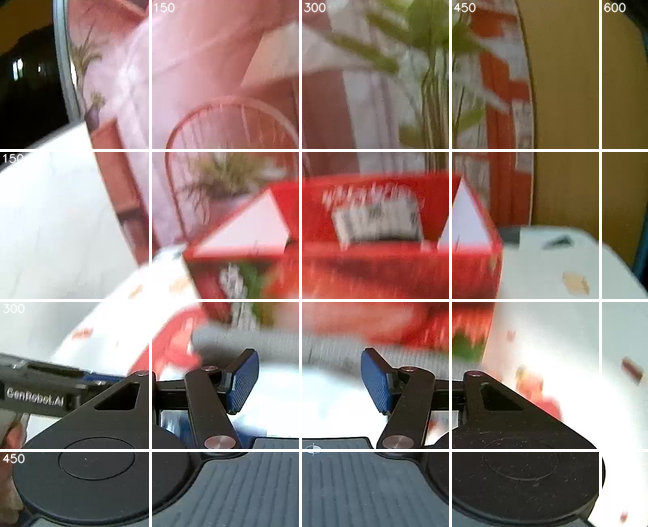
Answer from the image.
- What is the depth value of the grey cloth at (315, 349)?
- Relative to the camera, the grey cloth at (315, 349) sits at a depth of 274 millimetres.
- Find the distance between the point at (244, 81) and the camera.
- The point at (244, 81) appears at a camera distance of 548 millimetres.
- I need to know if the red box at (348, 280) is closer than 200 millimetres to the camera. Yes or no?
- no
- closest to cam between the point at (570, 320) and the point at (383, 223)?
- Depth-wise, of the point at (570, 320) and the point at (383, 223), the nearer is the point at (570, 320).
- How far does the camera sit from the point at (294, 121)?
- Measured from the camera, the point at (294, 121) is 583 millimetres away.
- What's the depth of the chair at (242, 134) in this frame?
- The camera sees the chair at (242, 134) at a depth of 625 millimetres.
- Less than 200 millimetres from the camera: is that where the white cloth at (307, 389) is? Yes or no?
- no
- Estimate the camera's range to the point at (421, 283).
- Seen from the camera, the point at (421, 283) lies at a depth of 235 millimetres.
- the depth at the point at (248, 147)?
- The camera is separated from the point at (248, 147) by 641 millimetres.
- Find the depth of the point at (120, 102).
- The z-distance from the camera to the point at (120, 102) is 640 millimetres.
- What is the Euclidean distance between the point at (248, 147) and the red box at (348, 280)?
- The distance of the point at (248, 147) from the red box at (348, 280) is about 525 millimetres.
